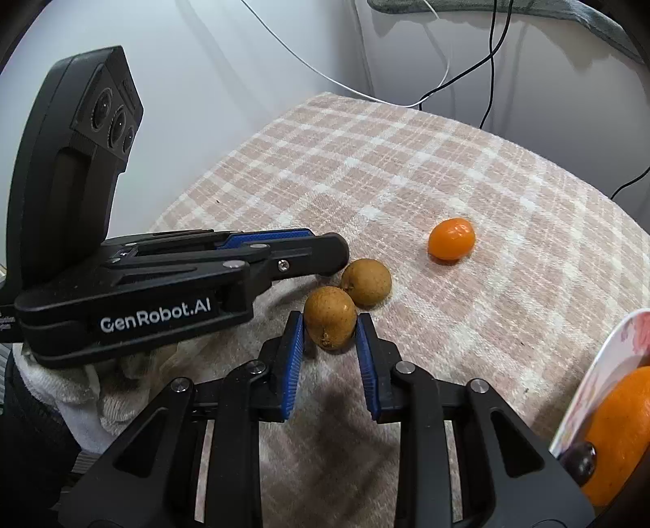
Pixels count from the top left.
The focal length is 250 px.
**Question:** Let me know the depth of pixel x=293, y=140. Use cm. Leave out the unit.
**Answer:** 25.5

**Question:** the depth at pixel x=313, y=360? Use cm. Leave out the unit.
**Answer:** 12.6

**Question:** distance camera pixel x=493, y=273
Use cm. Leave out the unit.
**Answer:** 12.4

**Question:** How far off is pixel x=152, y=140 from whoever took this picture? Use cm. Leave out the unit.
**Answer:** 20.6

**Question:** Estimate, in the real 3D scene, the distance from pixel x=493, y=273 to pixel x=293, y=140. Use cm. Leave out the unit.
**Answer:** 23.4

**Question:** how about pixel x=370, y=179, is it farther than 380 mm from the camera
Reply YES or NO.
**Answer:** NO

